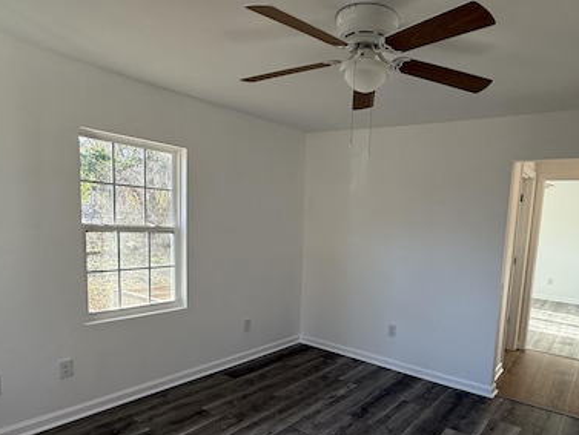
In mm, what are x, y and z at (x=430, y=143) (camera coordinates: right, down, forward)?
(1305, -656, 3614)

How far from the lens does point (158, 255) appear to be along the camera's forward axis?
344 centimetres

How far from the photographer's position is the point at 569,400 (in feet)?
9.98

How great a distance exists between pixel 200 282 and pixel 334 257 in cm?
147

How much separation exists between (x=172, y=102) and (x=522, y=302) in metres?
4.25

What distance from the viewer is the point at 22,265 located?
269cm

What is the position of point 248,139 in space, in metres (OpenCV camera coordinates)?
(-0.35, -0.70, 3.95)

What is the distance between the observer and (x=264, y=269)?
418 centimetres

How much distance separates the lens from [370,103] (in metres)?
2.29

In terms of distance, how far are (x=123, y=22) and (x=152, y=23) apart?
0.47 ft

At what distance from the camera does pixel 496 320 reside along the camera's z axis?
3.16 m

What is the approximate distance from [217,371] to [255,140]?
2202mm

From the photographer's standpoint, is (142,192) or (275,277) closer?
(142,192)

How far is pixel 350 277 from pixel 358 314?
1.32ft

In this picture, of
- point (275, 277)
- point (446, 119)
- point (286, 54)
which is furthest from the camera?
point (275, 277)

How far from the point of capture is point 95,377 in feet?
9.82

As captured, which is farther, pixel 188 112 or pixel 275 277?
pixel 275 277

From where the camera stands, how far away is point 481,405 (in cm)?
300

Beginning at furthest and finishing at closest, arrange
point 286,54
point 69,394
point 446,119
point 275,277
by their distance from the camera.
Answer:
point 275,277 > point 446,119 > point 69,394 > point 286,54

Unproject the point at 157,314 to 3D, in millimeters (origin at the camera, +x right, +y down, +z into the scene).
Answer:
(-1034, 801, 3333)

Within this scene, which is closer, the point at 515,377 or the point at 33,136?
the point at 33,136

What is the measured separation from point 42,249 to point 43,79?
1.03m

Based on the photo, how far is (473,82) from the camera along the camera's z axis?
180cm
